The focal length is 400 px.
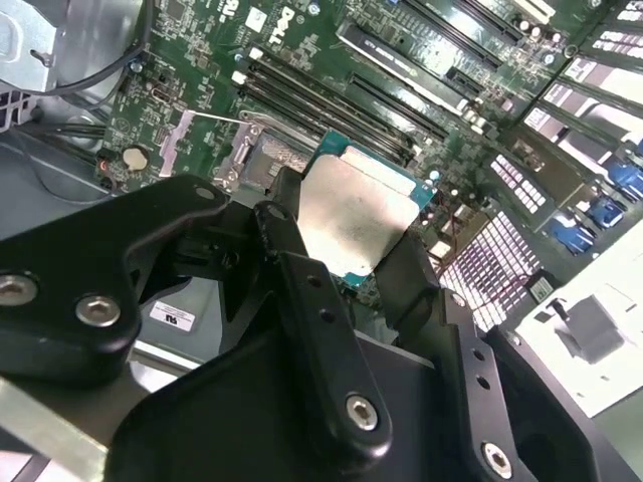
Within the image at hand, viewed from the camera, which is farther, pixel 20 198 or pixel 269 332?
pixel 20 198

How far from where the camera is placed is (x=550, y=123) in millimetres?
319

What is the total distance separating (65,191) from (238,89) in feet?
0.55

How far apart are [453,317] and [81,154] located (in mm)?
366

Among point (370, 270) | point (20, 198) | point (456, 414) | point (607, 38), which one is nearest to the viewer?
point (456, 414)

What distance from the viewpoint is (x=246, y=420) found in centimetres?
6.1

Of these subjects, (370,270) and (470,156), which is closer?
(370,270)

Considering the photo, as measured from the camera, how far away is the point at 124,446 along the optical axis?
51mm

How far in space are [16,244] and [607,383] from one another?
0.64 metres

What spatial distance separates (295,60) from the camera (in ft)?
0.97

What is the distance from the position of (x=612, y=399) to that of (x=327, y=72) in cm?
56.0

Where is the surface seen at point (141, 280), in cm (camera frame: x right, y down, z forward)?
(-3.9, 0.9, 8.7)

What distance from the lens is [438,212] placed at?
1.181ft

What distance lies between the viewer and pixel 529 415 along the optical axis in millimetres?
95

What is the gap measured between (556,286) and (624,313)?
31.1 cm

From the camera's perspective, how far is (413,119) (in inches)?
12.38

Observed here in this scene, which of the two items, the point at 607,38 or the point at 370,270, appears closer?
the point at 370,270

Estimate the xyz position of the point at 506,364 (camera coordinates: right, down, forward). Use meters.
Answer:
(0.050, 0.033, 0.105)

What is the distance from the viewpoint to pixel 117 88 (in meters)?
0.31

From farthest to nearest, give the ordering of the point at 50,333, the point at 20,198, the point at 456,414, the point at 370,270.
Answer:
the point at 20,198 > the point at 370,270 > the point at 456,414 > the point at 50,333

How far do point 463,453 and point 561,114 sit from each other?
280 mm

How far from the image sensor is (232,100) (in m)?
0.31

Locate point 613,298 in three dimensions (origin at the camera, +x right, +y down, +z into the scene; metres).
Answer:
(0.306, 0.062, 0.410)
